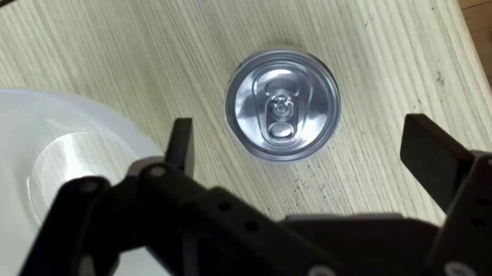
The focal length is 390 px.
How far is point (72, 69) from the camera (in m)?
0.304
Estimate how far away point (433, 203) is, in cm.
28.5
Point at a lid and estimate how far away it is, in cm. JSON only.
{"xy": [282, 92], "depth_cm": 18.2}
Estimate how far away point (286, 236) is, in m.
0.078
